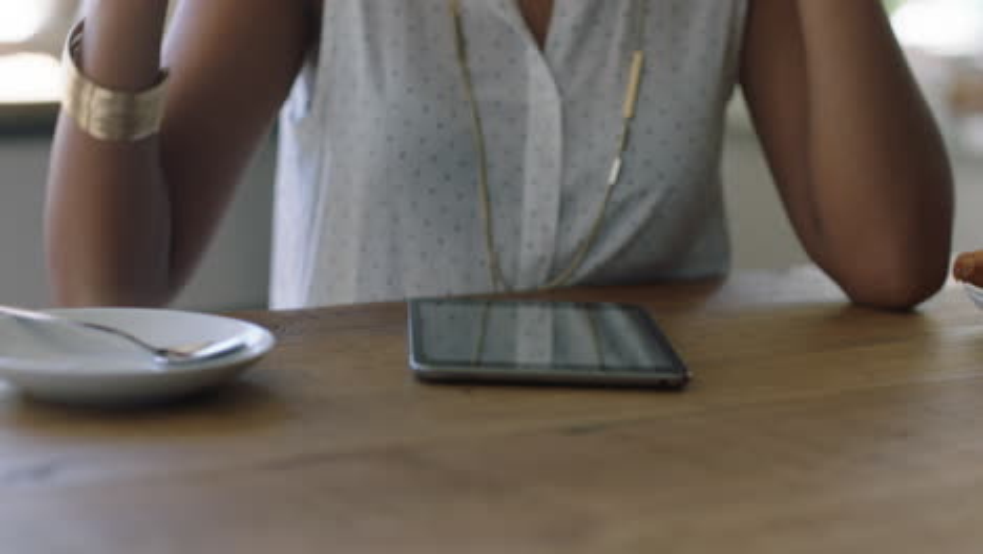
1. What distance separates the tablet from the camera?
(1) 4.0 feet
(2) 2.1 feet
1
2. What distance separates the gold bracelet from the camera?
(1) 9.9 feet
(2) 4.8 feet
2
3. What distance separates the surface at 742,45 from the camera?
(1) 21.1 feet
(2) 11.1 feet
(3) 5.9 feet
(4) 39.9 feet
3
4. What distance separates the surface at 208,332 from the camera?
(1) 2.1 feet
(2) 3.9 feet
2
